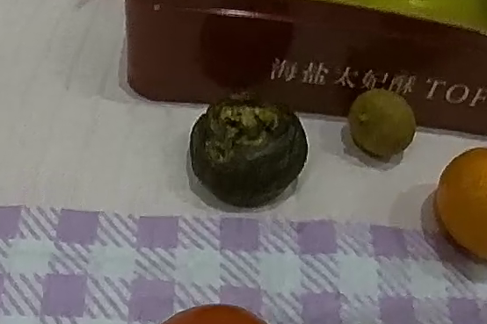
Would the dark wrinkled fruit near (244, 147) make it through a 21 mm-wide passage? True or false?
False.
